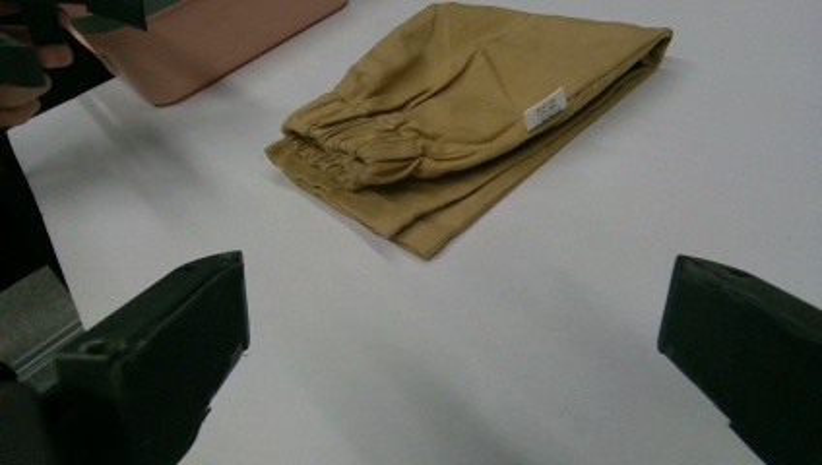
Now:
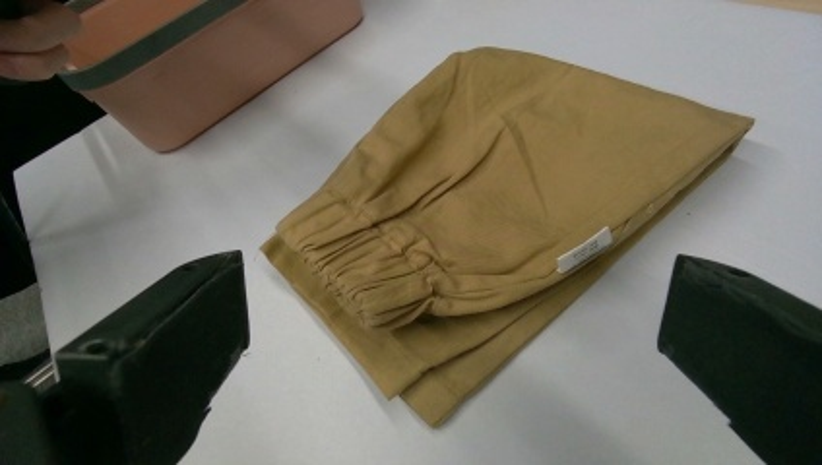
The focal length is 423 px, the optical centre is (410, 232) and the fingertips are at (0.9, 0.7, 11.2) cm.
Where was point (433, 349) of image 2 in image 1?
[423, 203]
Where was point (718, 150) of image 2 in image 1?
[646, 45]
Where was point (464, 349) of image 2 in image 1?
[449, 201]
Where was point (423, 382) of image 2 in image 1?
[416, 226]
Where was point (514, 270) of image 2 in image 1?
[490, 140]
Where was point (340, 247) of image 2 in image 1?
[341, 126]
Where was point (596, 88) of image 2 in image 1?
[550, 25]
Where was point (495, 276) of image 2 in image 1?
[474, 144]
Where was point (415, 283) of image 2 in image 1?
[408, 146]
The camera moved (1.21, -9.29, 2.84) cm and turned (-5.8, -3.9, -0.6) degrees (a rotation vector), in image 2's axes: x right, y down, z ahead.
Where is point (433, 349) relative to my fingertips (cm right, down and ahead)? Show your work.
In image 1: (423, 203)
Lens distortion: small
With the camera's turn undone = (423, 203) rotated by (5.8, 3.9, 0.6) degrees = (453, 160)
Disparity in y = 160 - 349 = -189 px
Pixels from centre = 160 - 232 = -72 px
Depth = (focal length · move down - pixels from centre · move ahead) / disparity = (423 · (-9.29) - (-72) · 2.84) / (-189) = (-3929.67 - (-204.48)) / (-189) = -3725.19 / (-189) = 19.7 cm
Right of the camera = (x - centre x) · depth / focal length = (433 - 410) · 19.7 / 423 = 1.1 cm
Down from the camera = (y - centre y) · depth / focal length = (349 - 232) · 19.7 / 423 = 5.4 cm
From the fingertips = (right, down, depth) - fingertips = (1.1, 5.4, 19.7) - (0.9, 0.7, 11.2) = (0.2, 4.7, 8.5) cm
Between the fingers? no
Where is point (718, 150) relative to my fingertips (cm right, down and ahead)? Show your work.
In image 1: (646, 45)
Lens distortion: small
With the camera's turn undone = (646, 45) rotated by (5.8, 3.9, 0.6) degrees = (702, -16)
Disparity in y = -16 - 150 = -166 px
Pixels from centre = -16 - 232 = -248 px
Depth = (focal length · move down - pixels from centre · move ahead) / disparity = (423 · (-9.29) - (-248) · 2.84) / (-166) = (-3929.67 - (-704.32)) / (-166) = -3225.35 / (-166) = 19.4 cm
Right of the camera ≈ 14.3 cm
Down from the camera ≈ -3.8 cm
From the fingertips = (right, down, depth) - fingertips = (14.3, -3.8, 19.4) - (0.9, 0.7, 11.2) = (13.4, -4.5, 8.2) cm
Between the fingers? no
